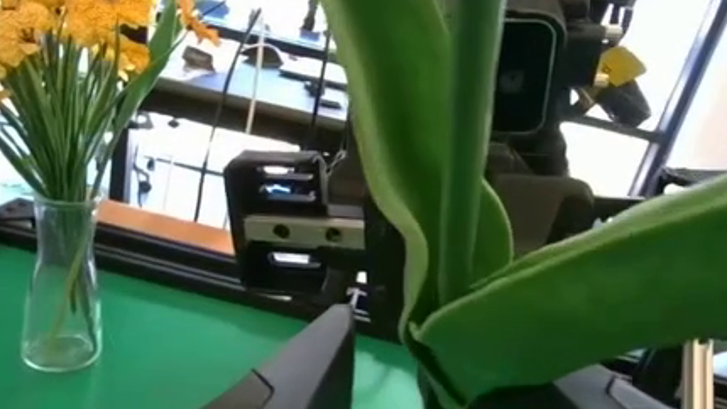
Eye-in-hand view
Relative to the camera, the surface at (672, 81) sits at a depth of 309.7 centimetres.
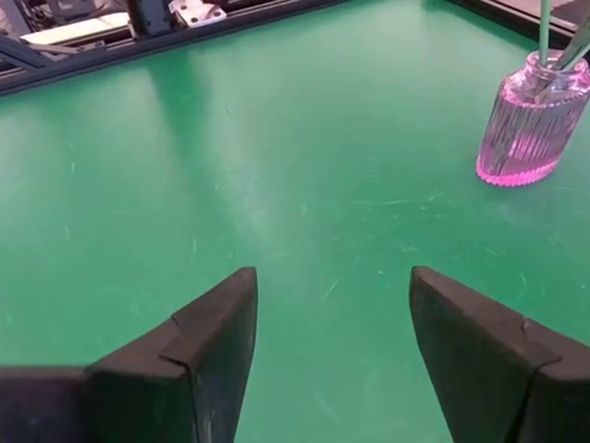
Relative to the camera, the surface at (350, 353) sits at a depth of 21.8 centimetres.
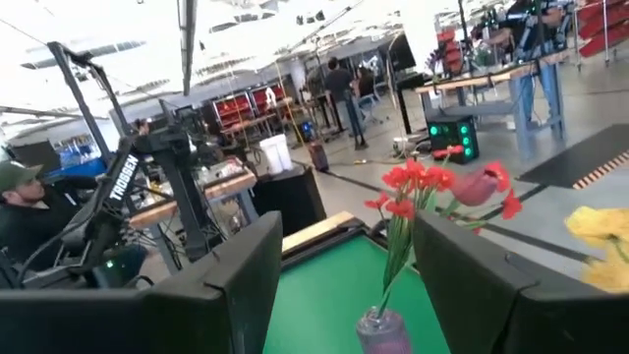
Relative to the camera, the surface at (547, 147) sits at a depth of 299.8 centimetres.
